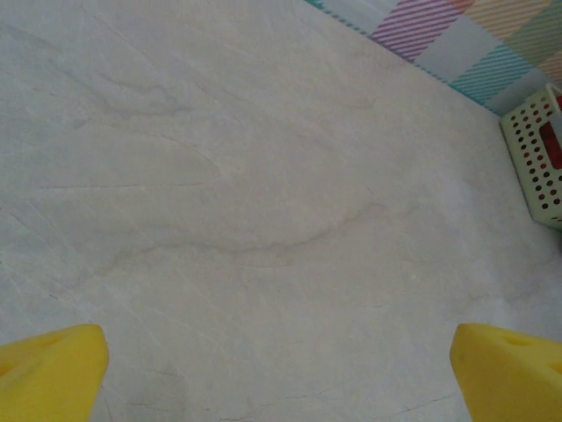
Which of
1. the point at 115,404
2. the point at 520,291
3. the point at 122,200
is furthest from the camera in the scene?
the point at 520,291

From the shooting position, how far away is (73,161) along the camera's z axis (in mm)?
217

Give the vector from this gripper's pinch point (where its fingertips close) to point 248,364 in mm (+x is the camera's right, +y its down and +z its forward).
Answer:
(-18, 62, 128)

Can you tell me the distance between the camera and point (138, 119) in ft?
0.825

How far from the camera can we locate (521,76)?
0.556 metres

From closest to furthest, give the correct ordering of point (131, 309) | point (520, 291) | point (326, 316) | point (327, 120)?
1. point (131, 309)
2. point (326, 316)
3. point (327, 120)
4. point (520, 291)

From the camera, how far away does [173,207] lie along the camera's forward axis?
238 millimetres

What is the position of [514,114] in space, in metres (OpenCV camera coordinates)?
(0.387, -0.158, 0.554)

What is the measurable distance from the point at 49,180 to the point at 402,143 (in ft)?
1.175

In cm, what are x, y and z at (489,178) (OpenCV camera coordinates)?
(30.2, -4.8, 48.4)

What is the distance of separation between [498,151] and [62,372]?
2.029ft

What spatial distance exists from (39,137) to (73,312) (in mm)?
111

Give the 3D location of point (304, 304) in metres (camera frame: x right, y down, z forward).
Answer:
(0.021, 0.069, 0.258)

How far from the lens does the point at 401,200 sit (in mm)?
366

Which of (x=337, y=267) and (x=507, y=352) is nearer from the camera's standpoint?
(x=507, y=352)

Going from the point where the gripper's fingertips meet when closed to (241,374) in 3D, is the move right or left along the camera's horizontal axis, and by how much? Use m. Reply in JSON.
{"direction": "left", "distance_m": 0.022}

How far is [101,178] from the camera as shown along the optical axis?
0.222m

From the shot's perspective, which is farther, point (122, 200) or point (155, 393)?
point (122, 200)

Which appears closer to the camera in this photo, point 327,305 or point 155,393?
point 155,393

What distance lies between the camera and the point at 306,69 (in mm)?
376

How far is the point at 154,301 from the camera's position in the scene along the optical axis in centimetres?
20.8

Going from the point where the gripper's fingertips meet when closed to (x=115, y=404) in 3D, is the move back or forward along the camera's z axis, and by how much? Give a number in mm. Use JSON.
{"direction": "forward", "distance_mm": 86}

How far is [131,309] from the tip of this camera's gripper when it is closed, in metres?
0.139

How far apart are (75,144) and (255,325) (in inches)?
6.59

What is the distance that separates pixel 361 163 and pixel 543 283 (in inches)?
12.15

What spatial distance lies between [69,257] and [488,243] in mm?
436

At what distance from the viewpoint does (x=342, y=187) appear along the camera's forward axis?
32.8cm
